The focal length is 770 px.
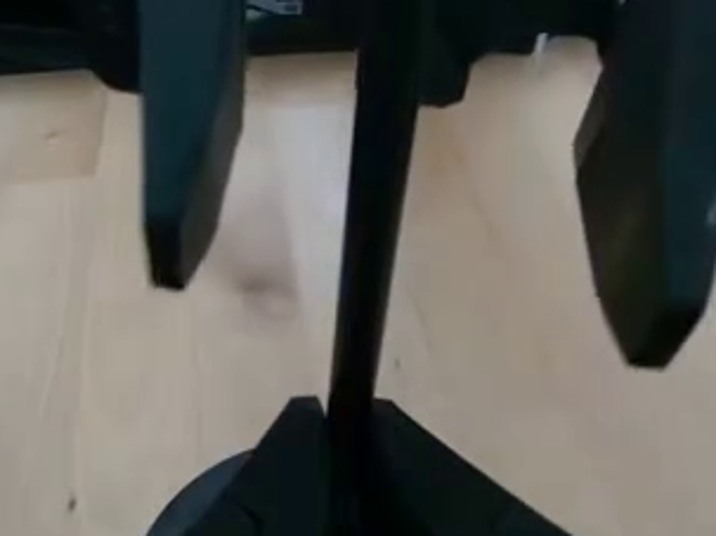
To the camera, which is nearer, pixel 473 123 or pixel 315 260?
pixel 315 260

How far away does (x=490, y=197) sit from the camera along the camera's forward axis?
38.6cm

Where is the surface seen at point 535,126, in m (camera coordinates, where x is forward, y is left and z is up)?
(0.432, -0.094, 0.076)

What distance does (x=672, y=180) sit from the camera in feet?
0.30

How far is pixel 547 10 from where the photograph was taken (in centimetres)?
14.9

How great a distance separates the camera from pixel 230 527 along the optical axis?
66mm

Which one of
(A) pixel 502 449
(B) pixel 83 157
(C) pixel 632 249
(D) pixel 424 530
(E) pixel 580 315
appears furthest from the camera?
(B) pixel 83 157

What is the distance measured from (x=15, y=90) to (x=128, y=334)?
0.691 ft

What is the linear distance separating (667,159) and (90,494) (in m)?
0.23

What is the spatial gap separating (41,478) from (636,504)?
8.18 inches

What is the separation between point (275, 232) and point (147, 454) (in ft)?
0.42

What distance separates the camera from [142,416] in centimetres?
28.2

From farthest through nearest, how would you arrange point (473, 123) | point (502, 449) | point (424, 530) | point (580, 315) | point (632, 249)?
point (473, 123)
point (580, 315)
point (502, 449)
point (632, 249)
point (424, 530)

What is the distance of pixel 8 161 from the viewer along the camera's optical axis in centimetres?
38.8

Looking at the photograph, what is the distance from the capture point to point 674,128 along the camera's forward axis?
0.09 metres

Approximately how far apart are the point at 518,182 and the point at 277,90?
14.8 cm

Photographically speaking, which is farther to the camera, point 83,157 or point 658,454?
point 83,157

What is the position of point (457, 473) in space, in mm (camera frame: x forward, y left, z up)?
(81, -10, -21)

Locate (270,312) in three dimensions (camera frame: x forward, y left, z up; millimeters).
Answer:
(324, 38, -19)

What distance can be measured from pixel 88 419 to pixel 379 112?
23.7 cm

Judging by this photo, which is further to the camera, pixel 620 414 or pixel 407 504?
pixel 620 414

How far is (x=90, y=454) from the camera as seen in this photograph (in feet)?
0.88

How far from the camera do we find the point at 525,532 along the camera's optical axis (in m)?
0.07
